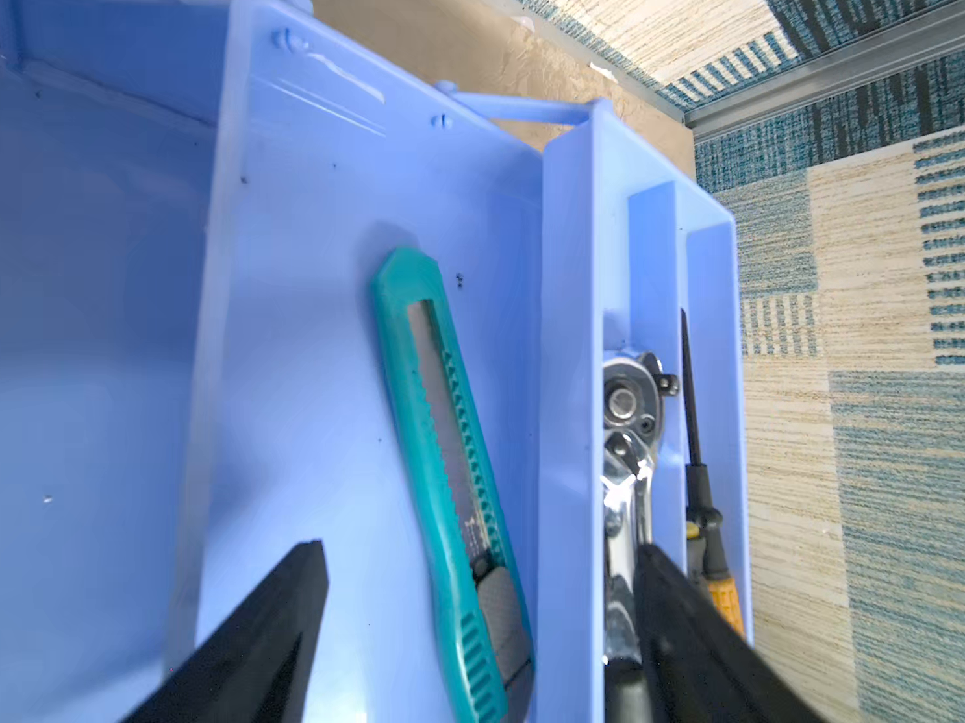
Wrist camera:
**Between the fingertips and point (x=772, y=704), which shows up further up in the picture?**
the fingertips

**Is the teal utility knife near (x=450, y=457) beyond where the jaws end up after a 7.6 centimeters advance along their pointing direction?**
no

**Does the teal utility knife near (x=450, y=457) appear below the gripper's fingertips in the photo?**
no

